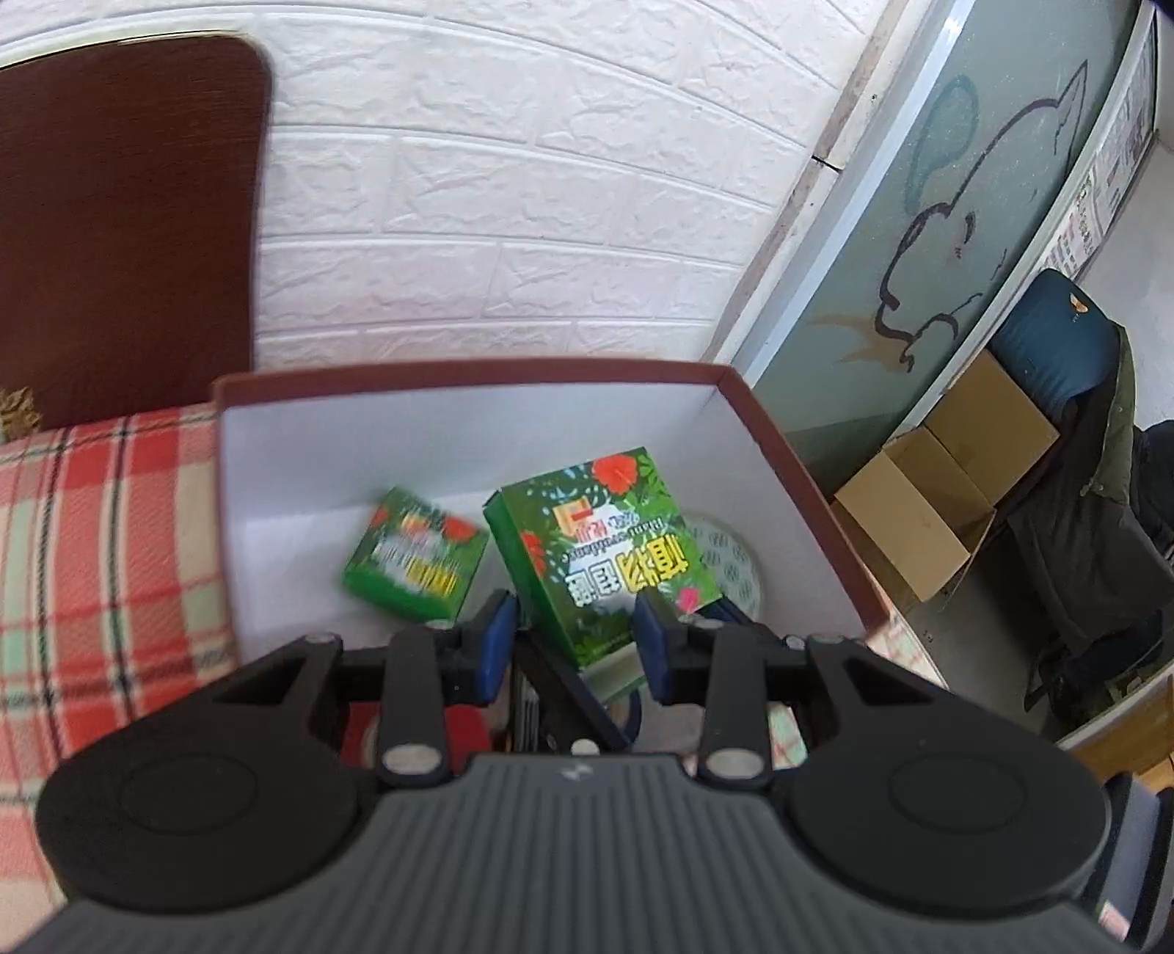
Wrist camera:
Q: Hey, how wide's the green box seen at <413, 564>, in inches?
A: 2.4
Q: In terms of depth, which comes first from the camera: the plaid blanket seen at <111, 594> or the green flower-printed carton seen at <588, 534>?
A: green flower-printed carton
